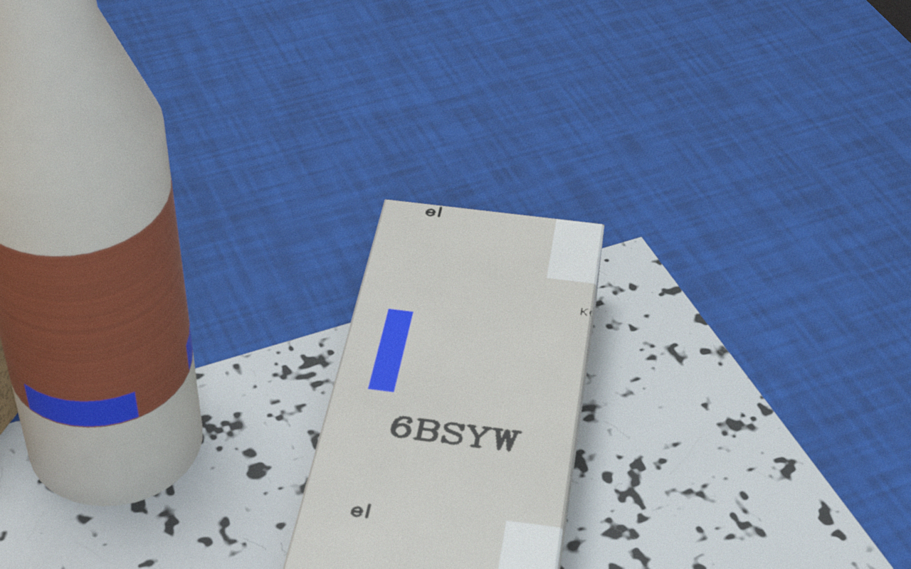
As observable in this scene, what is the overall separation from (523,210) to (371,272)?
10.4 centimetres

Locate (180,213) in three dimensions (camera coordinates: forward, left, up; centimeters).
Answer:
(69.1, 10.9, 2.8)

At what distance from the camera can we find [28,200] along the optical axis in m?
0.490

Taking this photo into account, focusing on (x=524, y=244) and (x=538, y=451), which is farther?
(x=524, y=244)

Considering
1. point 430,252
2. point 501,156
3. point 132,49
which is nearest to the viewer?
point 430,252

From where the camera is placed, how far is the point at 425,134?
2.393 ft

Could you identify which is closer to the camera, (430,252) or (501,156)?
(430,252)

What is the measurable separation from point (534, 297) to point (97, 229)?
0.168 m

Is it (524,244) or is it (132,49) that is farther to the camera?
(132,49)

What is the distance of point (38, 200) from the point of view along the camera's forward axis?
1.607 ft

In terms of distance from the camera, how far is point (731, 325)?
0.652m

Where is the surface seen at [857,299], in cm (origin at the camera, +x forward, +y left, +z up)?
(66.3, -15.3, -0.6)

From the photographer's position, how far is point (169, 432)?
1.887ft

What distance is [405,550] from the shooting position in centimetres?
52.6

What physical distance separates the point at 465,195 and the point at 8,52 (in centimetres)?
26.3

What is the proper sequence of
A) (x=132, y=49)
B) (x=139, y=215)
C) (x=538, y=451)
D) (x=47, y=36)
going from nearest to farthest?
(x=47, y=36), (x=139, y=215), (x=538, y=451), (x=132, y=49)

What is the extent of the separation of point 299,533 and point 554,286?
13.7 cm

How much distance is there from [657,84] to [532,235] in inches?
6.20

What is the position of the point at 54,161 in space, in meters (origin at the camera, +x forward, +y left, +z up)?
(0.485, 0.112, 0.034)

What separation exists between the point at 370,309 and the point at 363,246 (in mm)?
84

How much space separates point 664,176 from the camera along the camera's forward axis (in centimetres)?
71.3

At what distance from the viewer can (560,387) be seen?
57.5cm

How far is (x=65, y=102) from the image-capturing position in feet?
1.571
